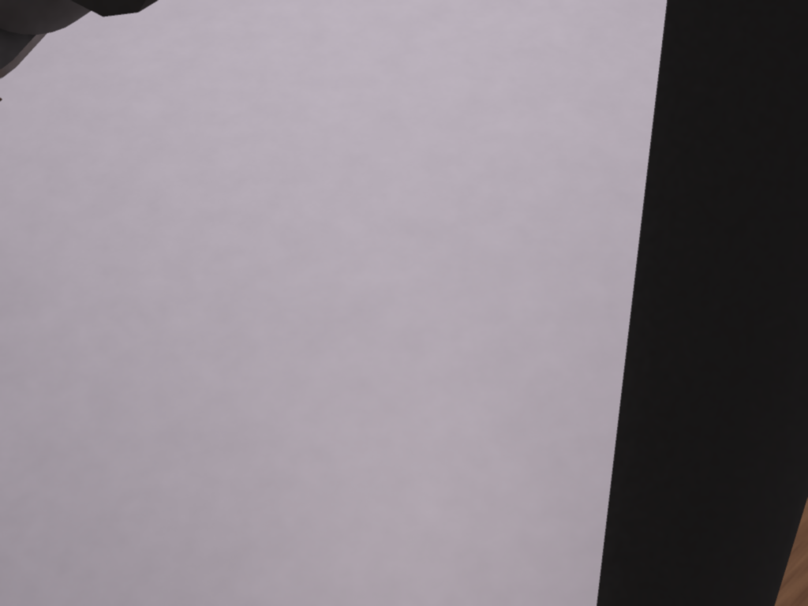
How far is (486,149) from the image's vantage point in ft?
6.658

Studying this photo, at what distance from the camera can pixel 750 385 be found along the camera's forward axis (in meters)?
0.321

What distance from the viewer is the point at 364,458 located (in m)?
1.611

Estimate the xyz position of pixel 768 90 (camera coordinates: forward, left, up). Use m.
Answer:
(0.259, -0.074, 0.043)

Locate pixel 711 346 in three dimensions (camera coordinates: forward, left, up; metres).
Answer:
(0.316, -0.076, -0.011)

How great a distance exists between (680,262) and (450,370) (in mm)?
1406

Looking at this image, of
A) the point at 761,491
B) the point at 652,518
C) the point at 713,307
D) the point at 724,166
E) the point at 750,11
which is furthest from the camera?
the point at 652,518

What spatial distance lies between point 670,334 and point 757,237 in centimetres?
4.5

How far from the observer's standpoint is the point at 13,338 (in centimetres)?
178.1

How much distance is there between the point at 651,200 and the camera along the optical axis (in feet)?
1.016

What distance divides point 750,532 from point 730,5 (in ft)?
0.571

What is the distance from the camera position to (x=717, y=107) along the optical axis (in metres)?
0.270

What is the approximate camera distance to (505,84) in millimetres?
2148

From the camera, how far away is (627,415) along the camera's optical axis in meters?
0.366

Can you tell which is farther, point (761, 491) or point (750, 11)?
point (761, 491)

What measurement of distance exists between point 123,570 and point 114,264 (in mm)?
534

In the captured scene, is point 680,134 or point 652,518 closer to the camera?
point 680,134

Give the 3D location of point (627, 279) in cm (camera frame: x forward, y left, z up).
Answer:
(181.4, -31.9, 3.3)

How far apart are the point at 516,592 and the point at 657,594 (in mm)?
1097

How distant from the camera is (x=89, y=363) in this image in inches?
68.64

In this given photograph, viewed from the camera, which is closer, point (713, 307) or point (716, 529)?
point (713, 307)

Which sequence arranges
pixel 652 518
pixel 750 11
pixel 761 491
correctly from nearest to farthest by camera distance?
pixel 750 11, pixel 761 491, pixel 652 518

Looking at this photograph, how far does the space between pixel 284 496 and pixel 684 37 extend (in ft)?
4.446
